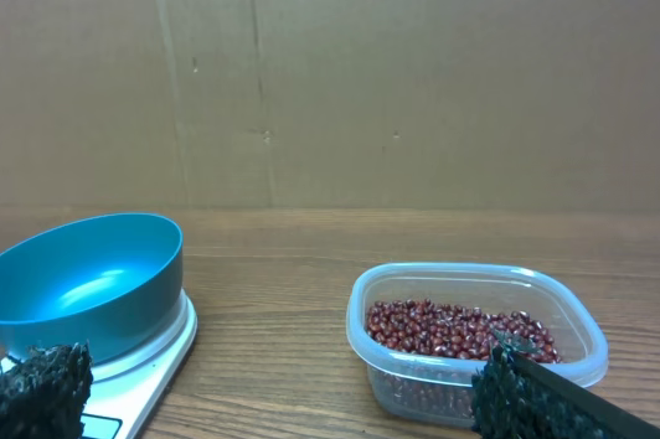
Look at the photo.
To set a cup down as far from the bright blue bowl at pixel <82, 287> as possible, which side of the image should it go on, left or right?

right

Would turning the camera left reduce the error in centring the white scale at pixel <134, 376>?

yes

